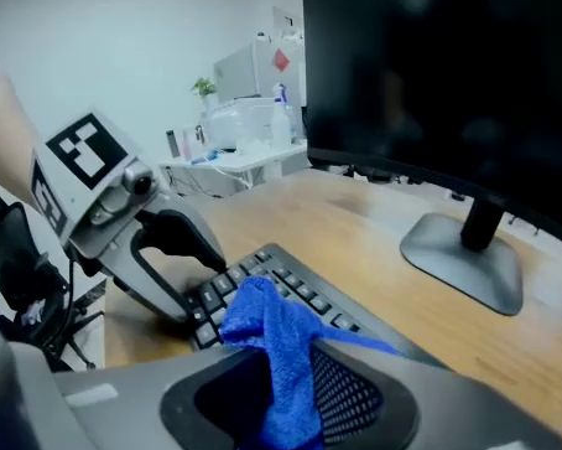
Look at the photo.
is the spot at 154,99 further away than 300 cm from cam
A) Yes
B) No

B

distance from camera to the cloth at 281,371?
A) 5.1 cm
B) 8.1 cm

B

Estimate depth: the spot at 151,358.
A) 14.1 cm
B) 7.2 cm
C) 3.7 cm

A

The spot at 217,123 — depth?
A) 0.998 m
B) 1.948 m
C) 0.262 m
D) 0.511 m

A

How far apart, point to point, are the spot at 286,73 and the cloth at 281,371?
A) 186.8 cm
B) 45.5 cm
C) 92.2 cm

A

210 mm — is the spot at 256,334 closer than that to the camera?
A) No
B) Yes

B

